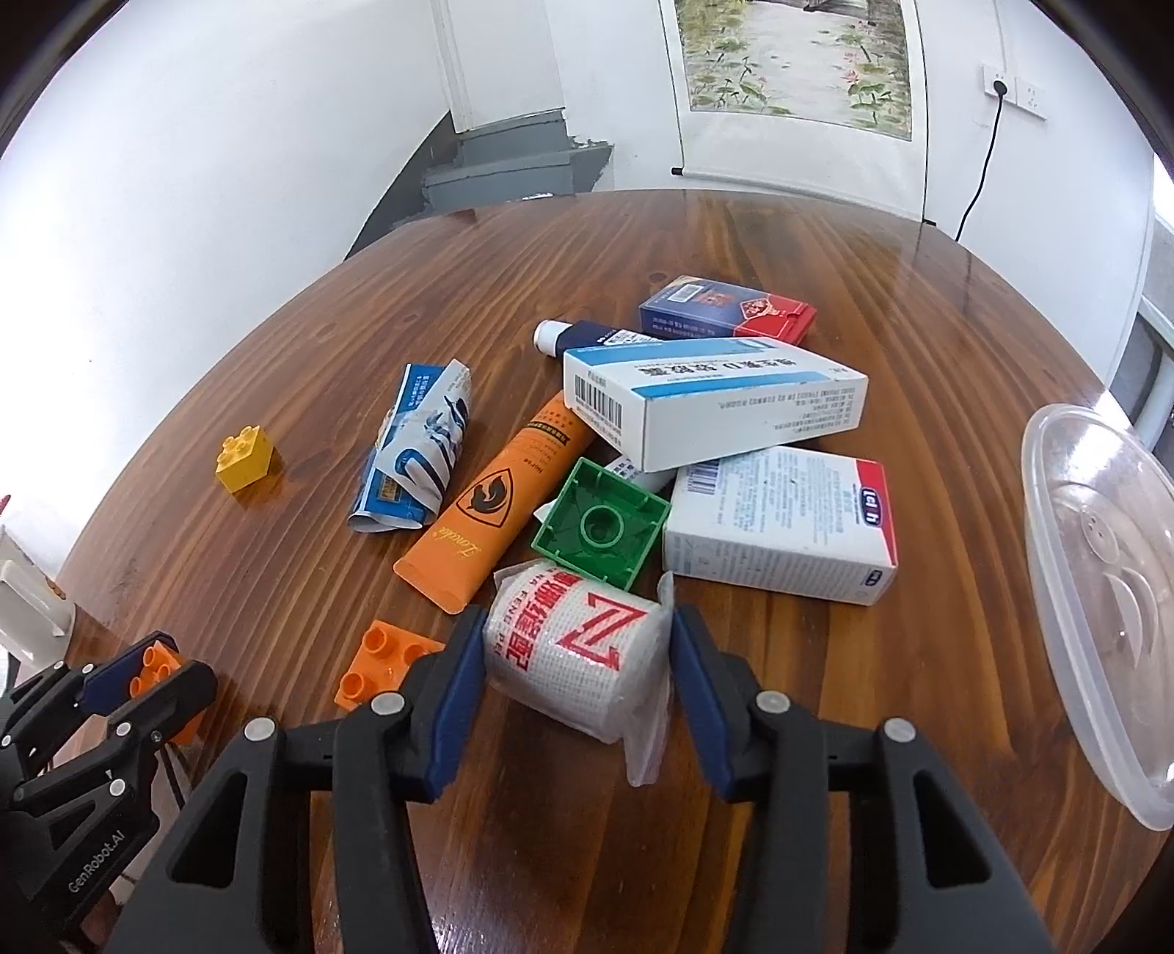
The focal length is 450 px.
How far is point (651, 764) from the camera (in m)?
0.110
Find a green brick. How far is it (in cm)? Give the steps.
Location: (601, 528)
Edge pixels: (555, 502), (649, 551)
Span in the image = √((649 - 555)² + (551 - 502)²) = 106 px
Actual span ≈ 3.2 cm
Distance = focal length × actual span / span in the image = 450 × 3.2 / 106 = 13.6 cm
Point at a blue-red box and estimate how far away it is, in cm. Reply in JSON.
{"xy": [690, 306], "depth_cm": 21.6}
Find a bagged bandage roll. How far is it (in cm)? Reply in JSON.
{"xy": [577, 647], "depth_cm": 9.8}
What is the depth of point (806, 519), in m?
0.124
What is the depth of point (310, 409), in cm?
25.1
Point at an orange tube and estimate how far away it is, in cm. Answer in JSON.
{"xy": [450, 561], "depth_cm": 15.3}
